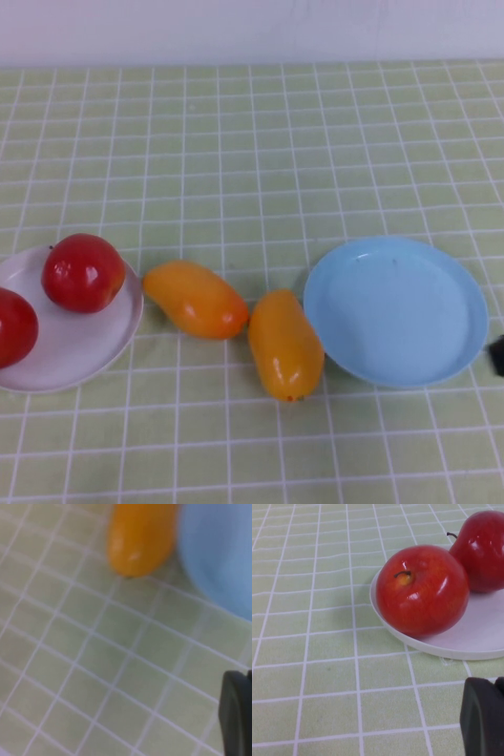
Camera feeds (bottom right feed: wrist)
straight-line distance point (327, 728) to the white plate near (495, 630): 7.3 inches.
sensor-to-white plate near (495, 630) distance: 12.4 inches.
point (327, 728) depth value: 9.7 inches.
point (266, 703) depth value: 10.5 inches.
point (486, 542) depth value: 12.2 inches.
